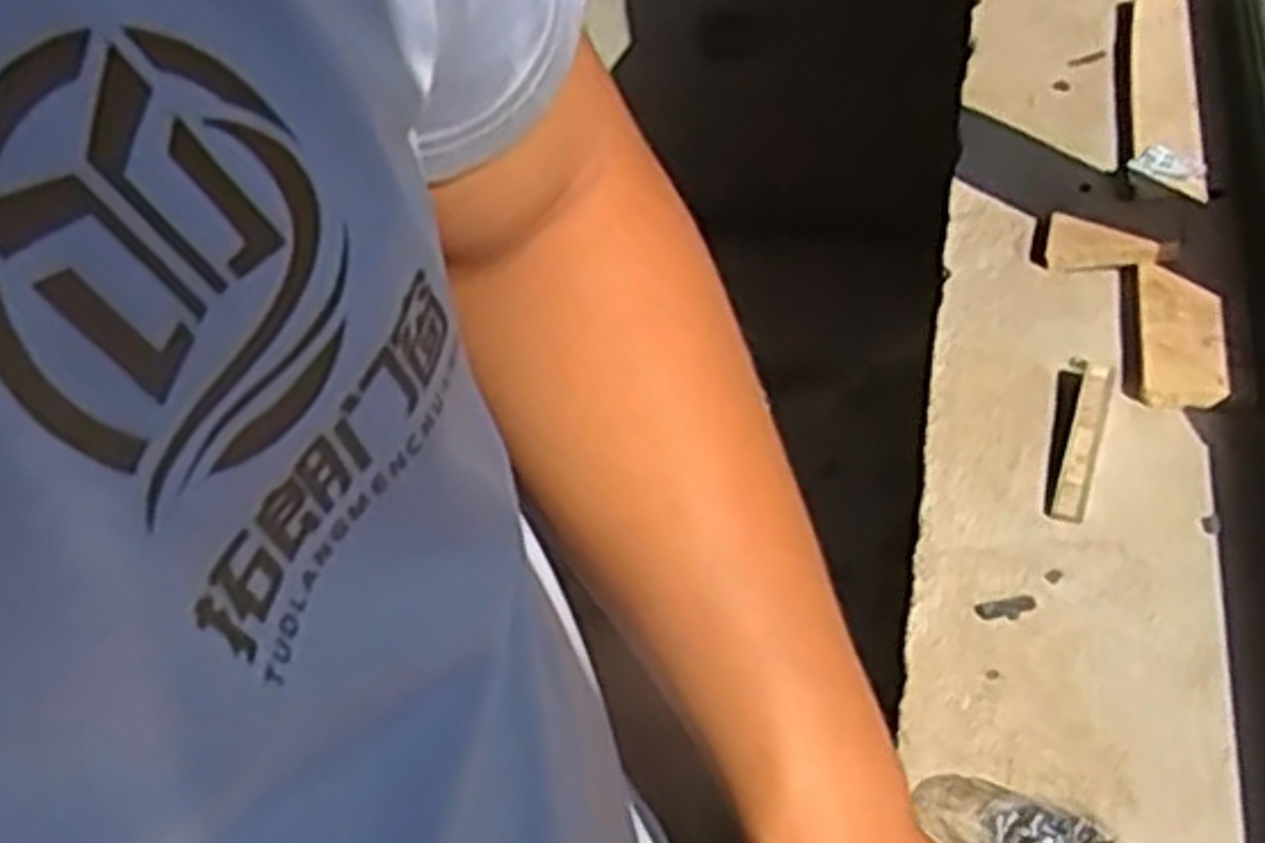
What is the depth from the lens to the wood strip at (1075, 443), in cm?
82.6
